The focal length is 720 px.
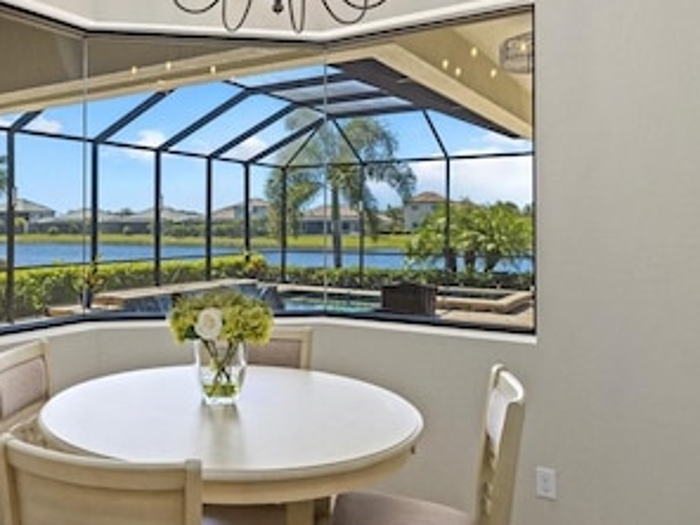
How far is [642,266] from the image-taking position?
9.30 feet

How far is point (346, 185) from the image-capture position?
3.54m

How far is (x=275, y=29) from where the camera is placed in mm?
3347

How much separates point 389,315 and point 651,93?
53.0 inches

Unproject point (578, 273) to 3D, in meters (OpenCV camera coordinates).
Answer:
(0.82, 0.03, 2.95)

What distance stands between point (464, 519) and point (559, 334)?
3.57 ft

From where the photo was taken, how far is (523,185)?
316 centimetres

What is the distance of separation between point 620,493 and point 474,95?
1643 mm

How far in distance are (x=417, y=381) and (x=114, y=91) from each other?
1870 millimetres

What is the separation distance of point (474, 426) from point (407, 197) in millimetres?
1045

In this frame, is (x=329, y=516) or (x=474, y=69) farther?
(x=474, y=69)

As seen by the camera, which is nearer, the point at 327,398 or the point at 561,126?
the point at 327,398

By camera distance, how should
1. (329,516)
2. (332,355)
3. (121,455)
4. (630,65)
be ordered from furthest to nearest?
(332,355) → (630,65) → (329,516) → (121,455)

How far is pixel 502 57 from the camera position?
3.15 metres

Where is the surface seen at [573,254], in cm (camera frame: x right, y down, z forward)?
(81, -4, 296)

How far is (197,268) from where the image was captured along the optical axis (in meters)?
3.53

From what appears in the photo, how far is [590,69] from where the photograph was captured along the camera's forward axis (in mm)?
2883

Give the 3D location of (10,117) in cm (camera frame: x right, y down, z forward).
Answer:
(-138, -59, 272)

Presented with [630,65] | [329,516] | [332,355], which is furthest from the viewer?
[332,355]

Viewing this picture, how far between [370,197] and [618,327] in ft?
3.93

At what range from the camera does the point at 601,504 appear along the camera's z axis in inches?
115

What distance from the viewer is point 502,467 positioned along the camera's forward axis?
182cm

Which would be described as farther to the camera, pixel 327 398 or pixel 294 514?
pixel 327 398
